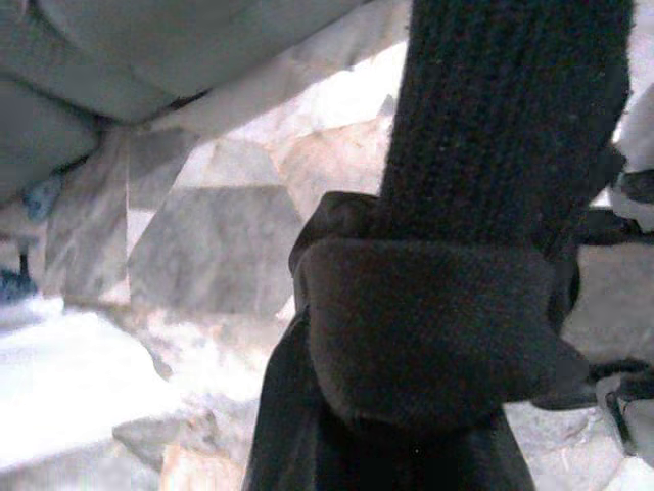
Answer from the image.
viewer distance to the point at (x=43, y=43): 77.0 cm
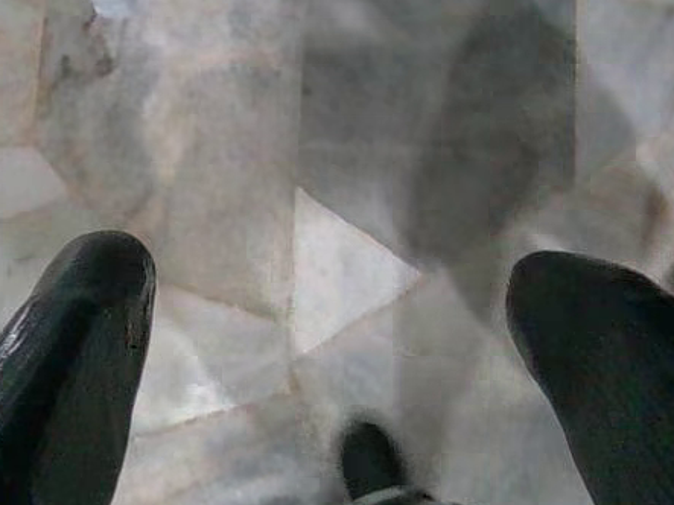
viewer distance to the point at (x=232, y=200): 66.1 cm
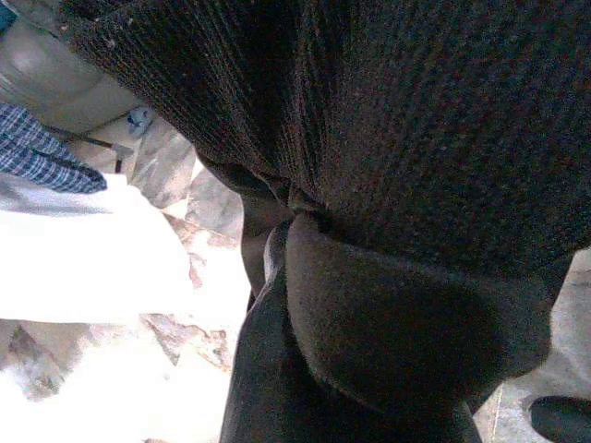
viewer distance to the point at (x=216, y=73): 5.4 cm
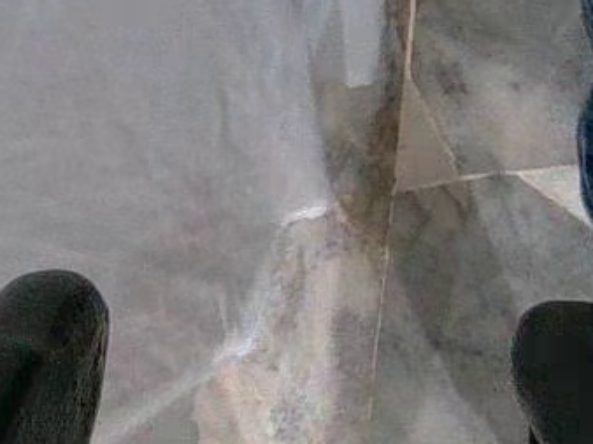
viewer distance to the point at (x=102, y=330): 9.6 cm
